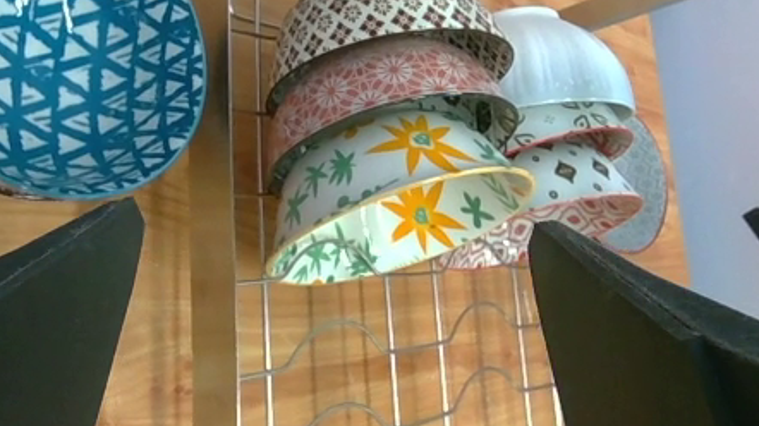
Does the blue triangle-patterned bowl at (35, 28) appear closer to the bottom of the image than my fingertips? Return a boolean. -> False
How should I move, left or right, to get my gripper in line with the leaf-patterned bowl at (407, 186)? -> Right
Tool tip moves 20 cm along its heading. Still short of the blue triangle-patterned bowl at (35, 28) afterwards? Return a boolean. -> False
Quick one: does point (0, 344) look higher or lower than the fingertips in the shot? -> Lower
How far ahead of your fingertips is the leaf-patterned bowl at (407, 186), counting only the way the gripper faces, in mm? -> 61 mm
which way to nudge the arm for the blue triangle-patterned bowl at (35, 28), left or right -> Left
